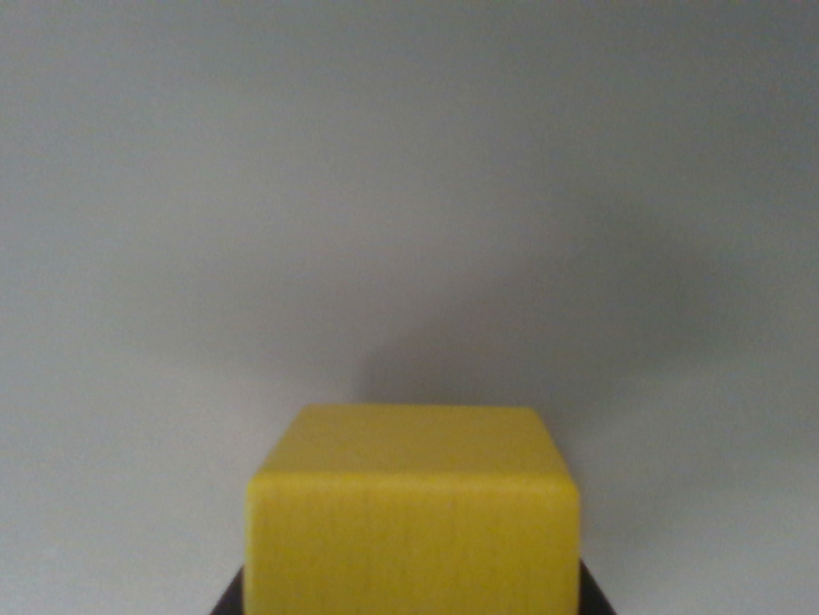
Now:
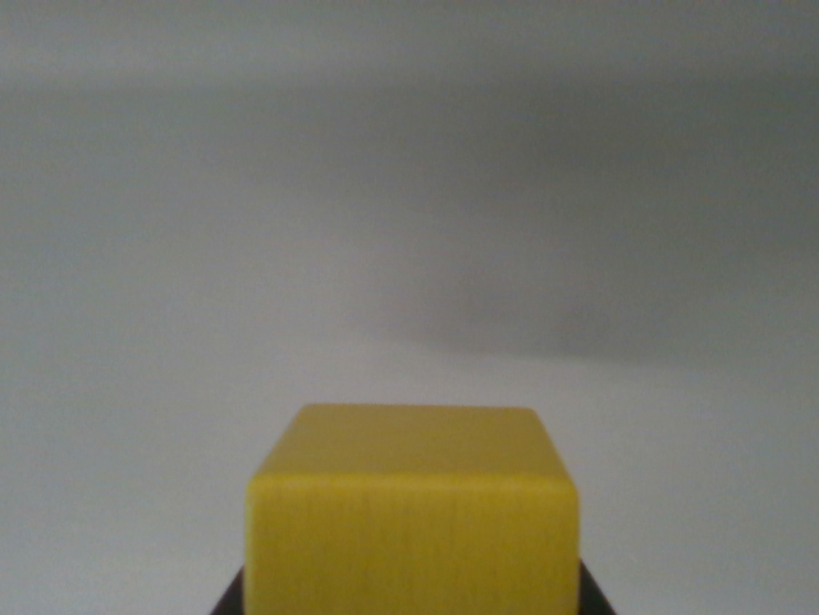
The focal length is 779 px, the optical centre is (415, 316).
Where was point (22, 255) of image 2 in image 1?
out of view
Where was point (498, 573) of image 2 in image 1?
moved
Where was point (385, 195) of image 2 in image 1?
[366, 94]
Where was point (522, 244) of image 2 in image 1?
[565, 165]
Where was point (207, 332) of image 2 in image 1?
[112, 295]
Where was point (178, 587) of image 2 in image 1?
out of view
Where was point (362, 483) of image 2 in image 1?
moved
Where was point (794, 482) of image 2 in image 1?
out of view
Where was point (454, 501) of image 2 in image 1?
moved
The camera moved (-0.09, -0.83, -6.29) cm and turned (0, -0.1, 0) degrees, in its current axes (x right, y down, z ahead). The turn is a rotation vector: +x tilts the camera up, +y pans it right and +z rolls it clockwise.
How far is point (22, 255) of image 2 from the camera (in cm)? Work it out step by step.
Same point in image 1: out of view, so can't triangulate
Depth by eye ≈ 21.1 cm
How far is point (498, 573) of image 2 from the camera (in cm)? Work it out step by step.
Same point in image 1: it moved, so can't triangulate
Depth by eye ≈ 8.9 cm
